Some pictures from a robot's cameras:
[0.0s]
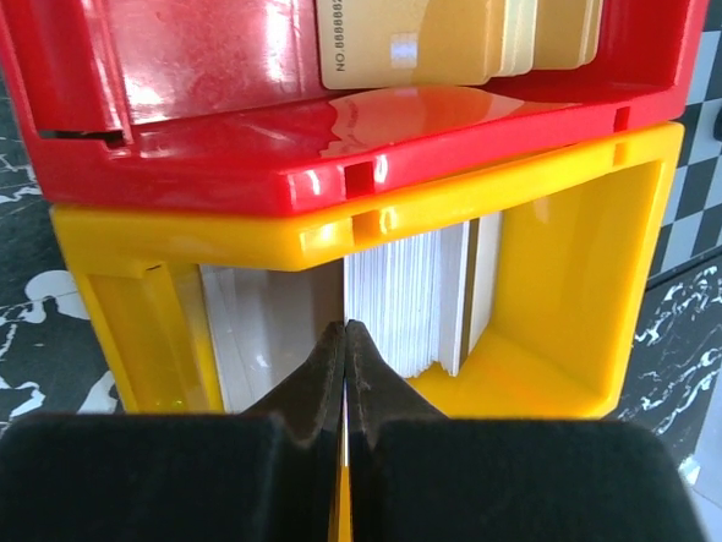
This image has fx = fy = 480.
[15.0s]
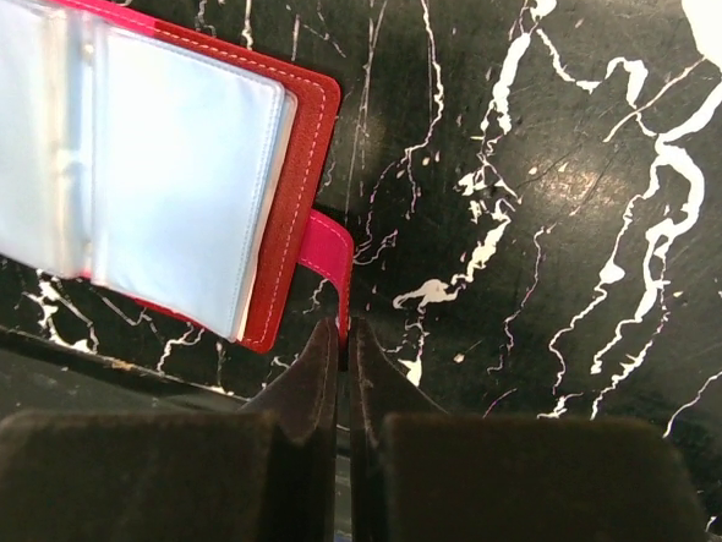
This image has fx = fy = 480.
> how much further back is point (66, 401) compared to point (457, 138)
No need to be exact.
10 cm
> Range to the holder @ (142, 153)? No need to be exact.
15 cm
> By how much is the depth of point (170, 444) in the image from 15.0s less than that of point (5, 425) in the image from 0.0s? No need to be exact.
12 cm
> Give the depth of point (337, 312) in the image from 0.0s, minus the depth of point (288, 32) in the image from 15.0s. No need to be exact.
3 cm
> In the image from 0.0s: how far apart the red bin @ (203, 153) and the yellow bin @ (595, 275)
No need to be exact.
16 cm
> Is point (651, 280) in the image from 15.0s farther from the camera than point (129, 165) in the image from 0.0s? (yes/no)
yes
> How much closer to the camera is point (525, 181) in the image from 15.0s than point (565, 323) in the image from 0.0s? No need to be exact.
6 cm
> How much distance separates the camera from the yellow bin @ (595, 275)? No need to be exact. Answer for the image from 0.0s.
19 cm
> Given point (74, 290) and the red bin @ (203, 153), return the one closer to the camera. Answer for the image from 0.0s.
the red bin @ (203, 153)
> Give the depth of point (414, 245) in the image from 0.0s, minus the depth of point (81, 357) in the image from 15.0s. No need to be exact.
-4 cm
